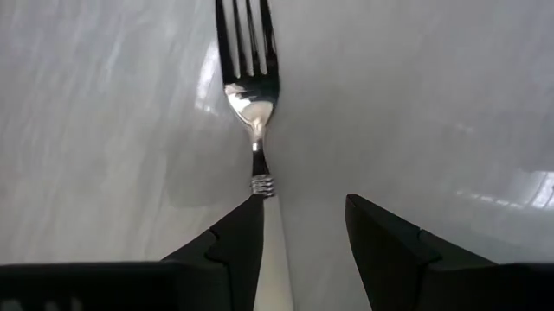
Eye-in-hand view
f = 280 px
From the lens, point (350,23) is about 0.131 m away.
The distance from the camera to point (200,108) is 0.133 m.
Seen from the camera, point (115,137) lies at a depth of 0.132 m.
